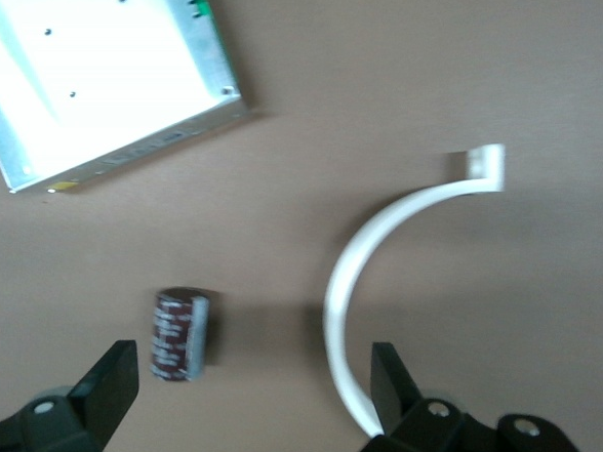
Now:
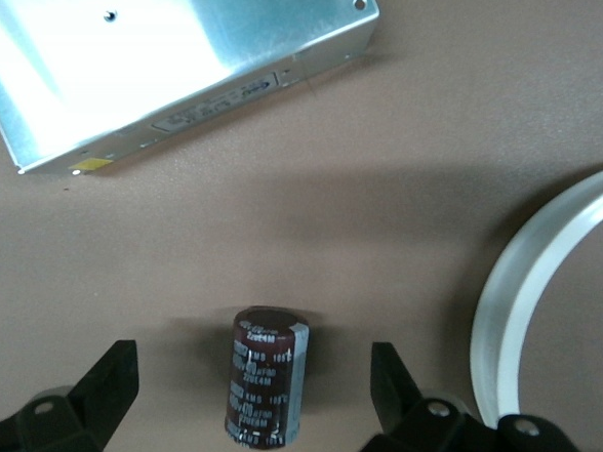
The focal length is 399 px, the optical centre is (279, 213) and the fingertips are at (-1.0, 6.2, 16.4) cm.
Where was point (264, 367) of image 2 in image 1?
[173, 324]
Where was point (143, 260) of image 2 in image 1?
[98, 253]
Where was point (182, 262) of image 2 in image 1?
[126, 255]
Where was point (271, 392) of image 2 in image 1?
[177, 341]
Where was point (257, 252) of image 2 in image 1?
[178, 249]
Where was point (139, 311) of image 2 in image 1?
[96, 291]
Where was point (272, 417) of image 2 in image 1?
[179, 359]
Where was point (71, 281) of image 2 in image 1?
[47, 268]
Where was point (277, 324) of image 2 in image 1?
[183, 296]
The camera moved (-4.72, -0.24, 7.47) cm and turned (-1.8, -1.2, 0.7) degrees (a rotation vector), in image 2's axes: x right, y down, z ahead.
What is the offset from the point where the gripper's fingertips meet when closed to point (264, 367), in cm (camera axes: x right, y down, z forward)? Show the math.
Same point in image 1: (173, 324)
Lens distortion: small
With the camera's turn undone = (173, 324) rotated by (1.8, 1.2, -0.7) degrees = (184, 311)
Parallax in x = 184 - 264 = -80 px
Pixels from centre = 184 - 279 = -95 px
Depth = (focal length · move right - pixels from centre · move ahead) / parallax = (399 · (-4.72) - (-95) · 7.47) / (-80) = (-1883.28 - (-709.65)) / (-80) = -1173.63 / (-80) = 14.7 cm
Right of the camera = (x - centre x) · depth / focal length = (264 - 279) · 14.7 / 399 = -0.6 cm
Down from the camera = (y - centre y) · depth / focal length = (367 - 213) · 14.7 / 399 = 5.7 cm
Offset = (right, down, depth) - fingertips = (-0.6, 5.7, 14.7) - (-1.0, 6.2, 16.4) = (0.4, -0.5, -1.7) cm
Would closing now pinch that exact spot? yes
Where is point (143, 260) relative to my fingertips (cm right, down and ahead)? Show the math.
Same point in image 1: (98, 253)
Lens distortion: small
With the camera's turn undone = (98, 253) rotated by (1.8, 1.2, -0.7) degrees = (109, 242)
Parallax in x = 109 - 143 = -34 px
Pixels from centre = 109 - 279 = -170 px
Depth = (focal length · move right - pixels from centre · move ahead) / parallax = (399 · (-4.72) - (-170) · 7.47) / (-34) = (-1883.28 - (-1269.9)) / (-34) = -613.38 / (-34) = 18.0 cm
Right of the camera = (x - centre x) · depth / focal length = (143 - 279) · 18.0 / 399 = -6.1 cm
Down from the camera = (y - centre y) · depth / focal length = (260 - 213) · 18.0 / 399 = 2.1 cm
Offset = (right, down, depth) - fingertips = (-6.1, 2.1, 18.0) - (-1.0, 6.2, 16.4) = (-5.1, -4.1, 1.6) cm
Would closing now pinch that exact spot? no
